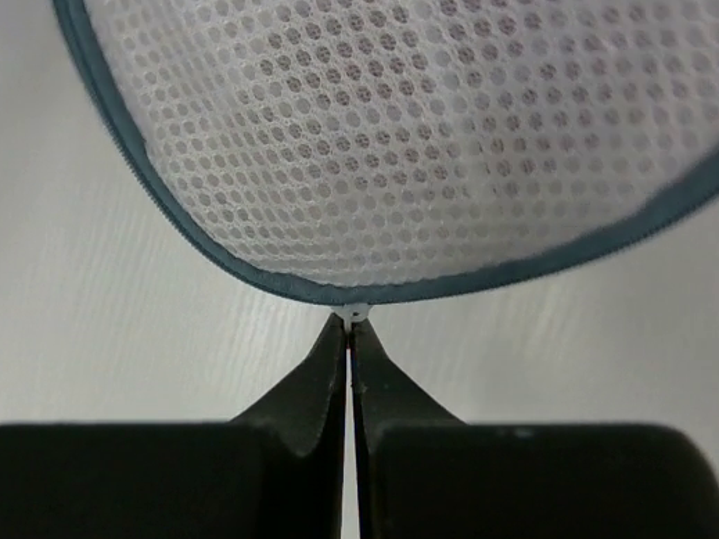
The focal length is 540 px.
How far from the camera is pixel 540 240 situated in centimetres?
10.6

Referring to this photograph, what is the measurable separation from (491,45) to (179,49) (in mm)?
62

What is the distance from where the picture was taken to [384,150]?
0.104 m

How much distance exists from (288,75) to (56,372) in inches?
9.75

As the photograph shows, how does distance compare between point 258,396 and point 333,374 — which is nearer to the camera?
point 333,374

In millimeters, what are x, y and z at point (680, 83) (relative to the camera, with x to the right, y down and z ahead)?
(55, -32, 91)

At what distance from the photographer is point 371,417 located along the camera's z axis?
80 mm

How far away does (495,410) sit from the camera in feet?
0.781

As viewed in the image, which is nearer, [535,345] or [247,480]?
[247,480]

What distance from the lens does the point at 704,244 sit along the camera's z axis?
0.215m

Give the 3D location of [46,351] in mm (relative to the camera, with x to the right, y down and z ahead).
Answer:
(-164, 43, 281)

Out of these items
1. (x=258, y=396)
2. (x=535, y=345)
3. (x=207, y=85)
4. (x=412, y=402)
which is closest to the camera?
(x=412, y=402)

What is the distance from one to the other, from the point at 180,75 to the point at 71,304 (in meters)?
0.207

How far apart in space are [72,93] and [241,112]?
20.3 centimetres

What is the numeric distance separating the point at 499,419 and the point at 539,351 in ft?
0.114

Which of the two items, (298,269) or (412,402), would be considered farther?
(298,269)

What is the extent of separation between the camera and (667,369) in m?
0.222

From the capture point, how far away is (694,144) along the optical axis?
0.304 feet

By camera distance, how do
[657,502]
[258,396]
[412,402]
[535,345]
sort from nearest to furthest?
[657,502], [412,402], [535,345], [258,396]

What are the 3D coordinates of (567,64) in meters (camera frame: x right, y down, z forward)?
(0.036, -0.036, 0.093)

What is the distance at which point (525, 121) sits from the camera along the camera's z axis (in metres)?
0.098

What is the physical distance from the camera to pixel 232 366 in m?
0.261

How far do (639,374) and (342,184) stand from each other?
0.177 metres
